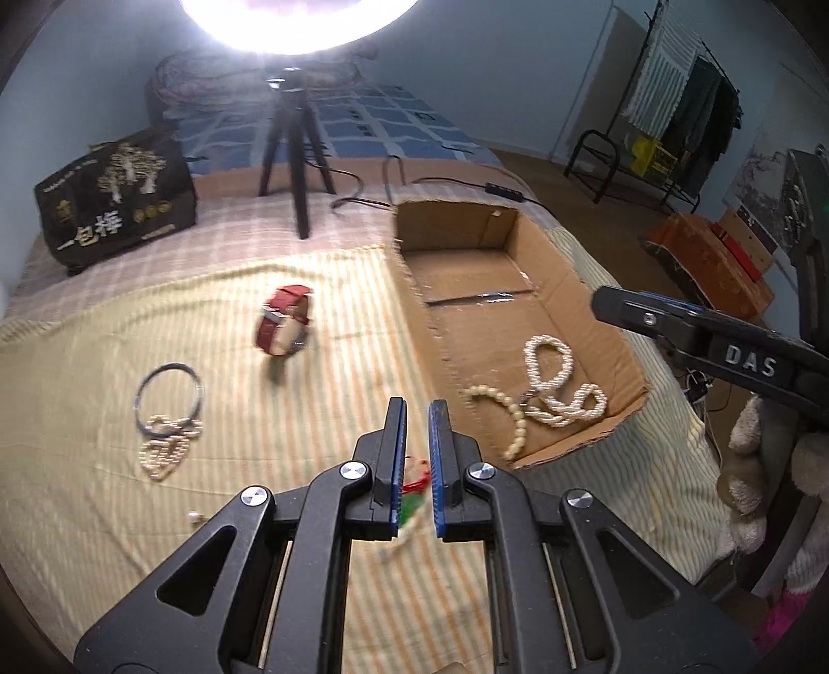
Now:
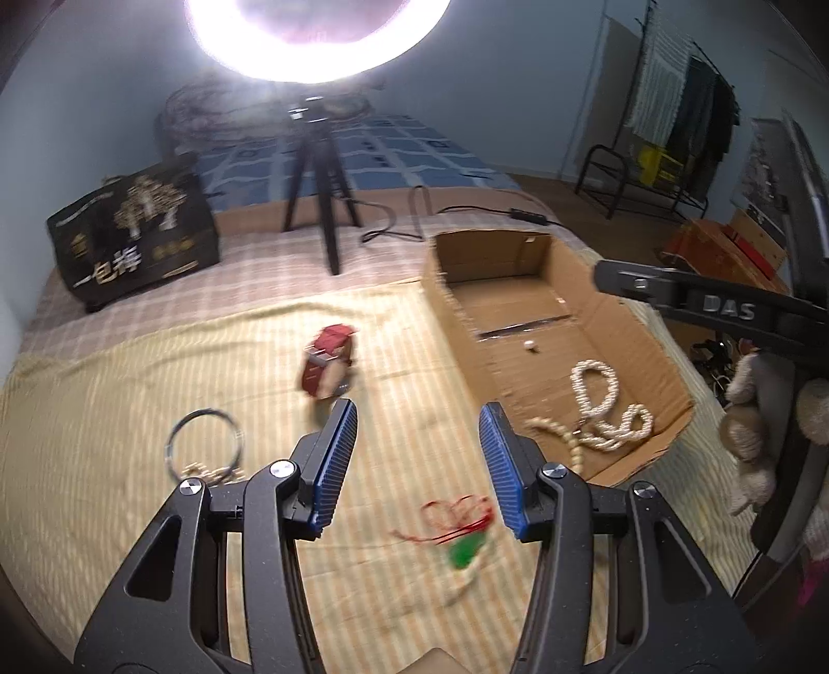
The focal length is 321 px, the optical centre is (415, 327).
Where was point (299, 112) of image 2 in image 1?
[278, 82]
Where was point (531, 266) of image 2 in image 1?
[497, 240]
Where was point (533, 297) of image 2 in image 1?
[495, 270]
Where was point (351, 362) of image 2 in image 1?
[307, 321]
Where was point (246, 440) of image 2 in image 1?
[206, 393]
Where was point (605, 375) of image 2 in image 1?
[560, 351]
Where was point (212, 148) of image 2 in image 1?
[200, 112]
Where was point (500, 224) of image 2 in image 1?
[472, 197]
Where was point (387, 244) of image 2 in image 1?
[356, 211]
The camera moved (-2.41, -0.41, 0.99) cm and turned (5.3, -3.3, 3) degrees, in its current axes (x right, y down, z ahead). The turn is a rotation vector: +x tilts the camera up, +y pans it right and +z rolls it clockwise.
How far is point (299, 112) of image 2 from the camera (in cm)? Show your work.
In image 1: (278, 82)
Lens distortion: too large to triangulate
Estimated depth ≈ 26.6 cm
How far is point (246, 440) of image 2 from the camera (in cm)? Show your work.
In image 1: (206, 393)
Lens distortion: too large to triangulate
Estimated depth ≈ 20.4 cm
